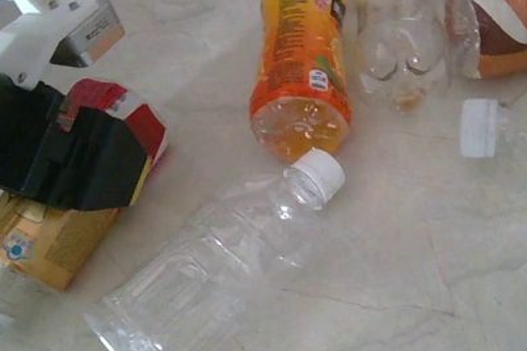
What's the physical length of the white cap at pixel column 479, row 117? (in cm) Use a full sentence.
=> The longest measurement of the white cap at pixel column 479, row 117 is around 3.1 cm.
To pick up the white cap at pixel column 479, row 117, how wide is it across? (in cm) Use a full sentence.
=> The white cap at pixel column 479, row 117 is roughly 1.8 cm across.
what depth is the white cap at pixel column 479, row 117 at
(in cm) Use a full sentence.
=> The distance from the camera to the white cap at pixel column 479, row 117 is 27.3 cm.
